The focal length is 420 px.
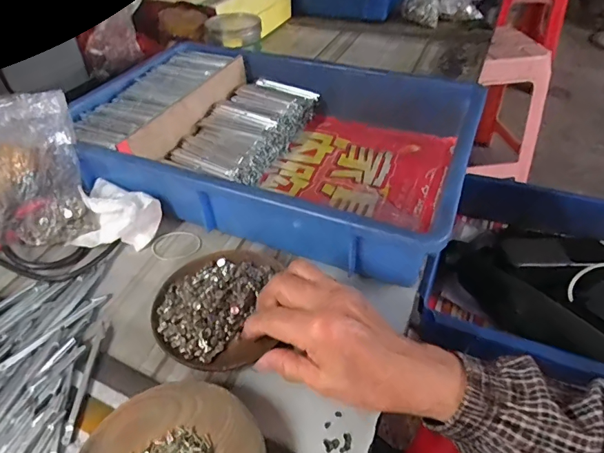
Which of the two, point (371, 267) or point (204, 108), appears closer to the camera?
point (371, 267)

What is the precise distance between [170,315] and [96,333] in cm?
6.8

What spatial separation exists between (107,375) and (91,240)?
0.508 ft

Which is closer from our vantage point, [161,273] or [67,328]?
[67,328]

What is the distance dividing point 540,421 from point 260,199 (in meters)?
0.25

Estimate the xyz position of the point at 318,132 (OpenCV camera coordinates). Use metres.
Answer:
(0.022, -0.125, 0.562)

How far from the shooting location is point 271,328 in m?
0.28

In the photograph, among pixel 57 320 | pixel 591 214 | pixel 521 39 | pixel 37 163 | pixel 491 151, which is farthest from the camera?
pixel 491 151

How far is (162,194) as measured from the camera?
16.47 inches

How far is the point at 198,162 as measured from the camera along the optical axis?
1.500 feet

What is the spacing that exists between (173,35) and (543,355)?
662 mm

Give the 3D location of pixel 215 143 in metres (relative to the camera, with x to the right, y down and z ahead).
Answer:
(-0.099, -0.095, 0.482)

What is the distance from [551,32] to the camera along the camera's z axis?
206.4 centimetres

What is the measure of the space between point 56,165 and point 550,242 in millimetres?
589

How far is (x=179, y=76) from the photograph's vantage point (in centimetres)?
54.7

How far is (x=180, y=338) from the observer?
1.047ft

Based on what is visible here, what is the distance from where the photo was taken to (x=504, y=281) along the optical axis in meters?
0.51

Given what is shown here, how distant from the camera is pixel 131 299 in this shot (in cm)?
37.2

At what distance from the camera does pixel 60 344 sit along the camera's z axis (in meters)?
0.33

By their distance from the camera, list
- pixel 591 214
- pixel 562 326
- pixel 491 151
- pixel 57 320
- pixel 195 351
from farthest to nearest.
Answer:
pixel 491 151 → pixel 591 214 → pixel 562 326 → pixel 57 320 → pixel 195 351

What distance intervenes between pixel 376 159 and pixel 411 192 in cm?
7.4

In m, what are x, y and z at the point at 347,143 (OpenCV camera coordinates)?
(0.058, -0.105, 0.533)

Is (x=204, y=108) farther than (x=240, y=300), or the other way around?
(x=204, y=108)
